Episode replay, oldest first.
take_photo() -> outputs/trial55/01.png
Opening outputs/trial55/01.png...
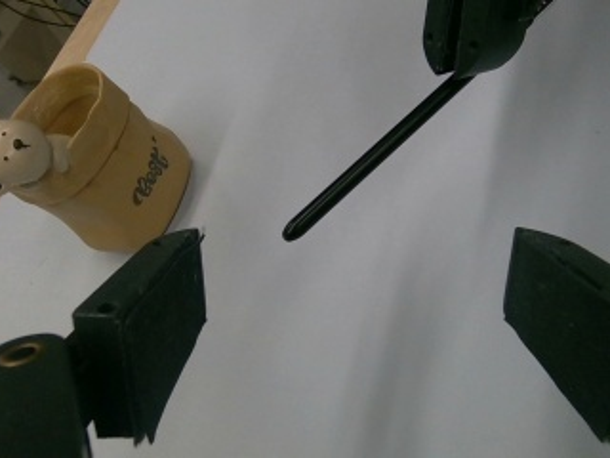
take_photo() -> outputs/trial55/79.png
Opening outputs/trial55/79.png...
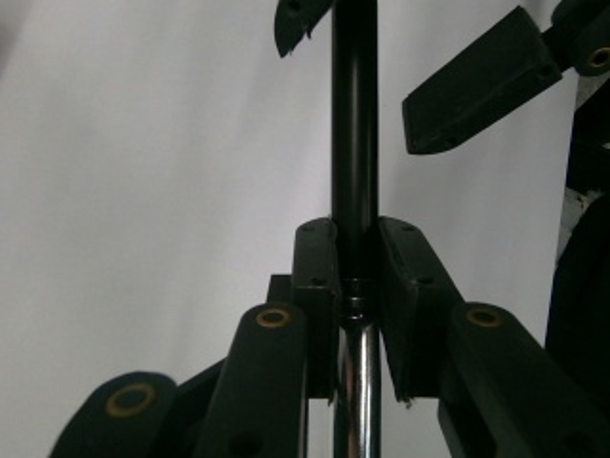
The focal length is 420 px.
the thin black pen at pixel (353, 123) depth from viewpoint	8.6cm.
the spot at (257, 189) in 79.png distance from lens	20.5cm.
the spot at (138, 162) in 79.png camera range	20.3cm.
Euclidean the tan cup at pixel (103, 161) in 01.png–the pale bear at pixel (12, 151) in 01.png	4.0cm.
